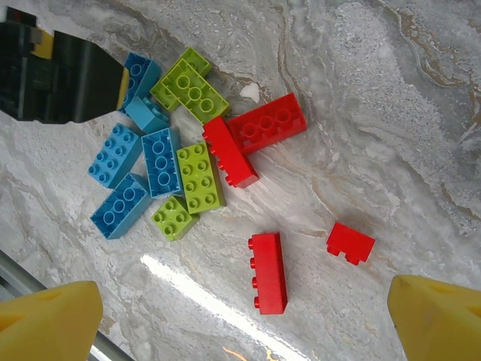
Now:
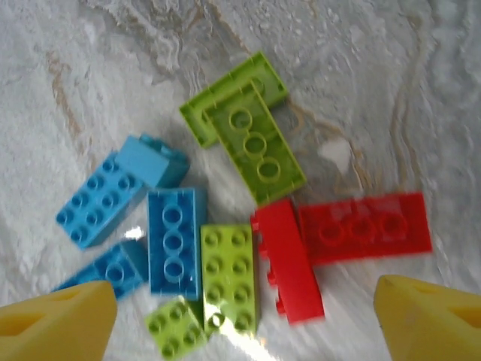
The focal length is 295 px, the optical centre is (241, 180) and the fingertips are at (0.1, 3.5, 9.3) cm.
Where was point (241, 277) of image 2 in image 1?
[204, 172]
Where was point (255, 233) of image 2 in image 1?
[207, 143]
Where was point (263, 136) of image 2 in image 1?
[199, 88]
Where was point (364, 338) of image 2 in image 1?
[291, 196]
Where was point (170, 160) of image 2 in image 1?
[155, 116]
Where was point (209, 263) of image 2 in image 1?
[184, 169]
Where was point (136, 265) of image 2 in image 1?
[141, 184]
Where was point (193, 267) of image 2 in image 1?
[175, 175]
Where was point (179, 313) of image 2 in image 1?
[171, 205]
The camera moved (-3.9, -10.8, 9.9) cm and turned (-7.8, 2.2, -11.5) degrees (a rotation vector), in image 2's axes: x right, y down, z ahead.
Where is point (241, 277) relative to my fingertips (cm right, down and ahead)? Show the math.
In image 1: (204, 172)
Lens distortion: small
With the camera's turn undone = (204, 172) rotated by (7.8, -2.2, 11.5) degrees = (198, 123)
Shift in y = 123 − 277 = -154 px
Pixels from centre = 123 − 180 = -57 px
Depth = (focal length × move down − pixels from centre × move ahead) ÷ shift = (295 × (-10.8) − (-57) × 9.9) ÷ (-154) = (-3186 − (-564.3)) ÷ (-154) = -2621.7 ÷ (-154) = 17.0 cm
Right of the camera = (x − centre x) × depth ÷ focal length = (241 − 241) × 17.0 ÷ 295 = 0.0 cm
Down from the camera = (y − centre y) × depth ÷ focal length = (277 − 180) × 17.0 ÷ 295 = 5.6 cm
From the fingertips = (right, down, depth) − fingertips = (0.0, 5.6, 17.0) − (0.1, 3.5, 9.3) = (-0.1, 2.1, 7.7) cm
Between the fingers? no
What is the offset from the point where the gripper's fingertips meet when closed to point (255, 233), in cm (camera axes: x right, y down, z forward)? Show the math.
In image 1: (207, 143)
Lens distortion: small
With the camera's turn undone = (207, 143) rotated by (7.8, -2.2, 11.5) degrees = (207, 94)
Shift in y = 94 − 233 = -139 px
Pixels from centre = 94 − 180 = -86 px
Depth = (focal length × move down − pixels from centre × move ahead) ÷ shift = (295 × (-10.8) − (-86) × 9.9) ÷ (-139) = (-3186 − (-851.4)) ÷ (-139) = -2334.6 ÷ (-139) = 16.8 cm
Right of the camera = (x − centre x) × depth ÷ focal length = (255 − 241) × 16.8 ÷ 295 = 0.8 cm
Down from the camera = (y − centre y) × depth ÷ focal length = (233 − 180) × 16.8 ÷ 295 = 3.0 cm
From the fingertips = (right, down, depth) − fingertips = (0.8, 3.0, 16.8) − (0.1, 3.5, 9.3) = (0.7, -0.5, 7.5) cm
Between the fingers? no
